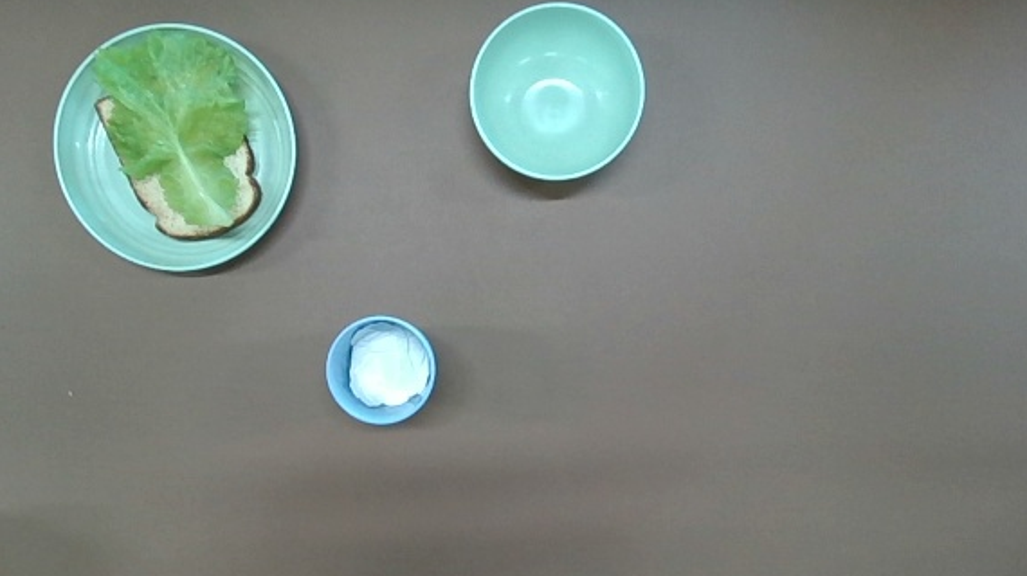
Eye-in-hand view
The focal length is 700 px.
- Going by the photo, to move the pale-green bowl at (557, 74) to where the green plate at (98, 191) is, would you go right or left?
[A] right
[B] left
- B
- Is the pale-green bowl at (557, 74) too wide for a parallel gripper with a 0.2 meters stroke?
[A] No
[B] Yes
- A
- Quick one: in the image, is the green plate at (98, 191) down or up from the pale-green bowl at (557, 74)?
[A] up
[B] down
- B
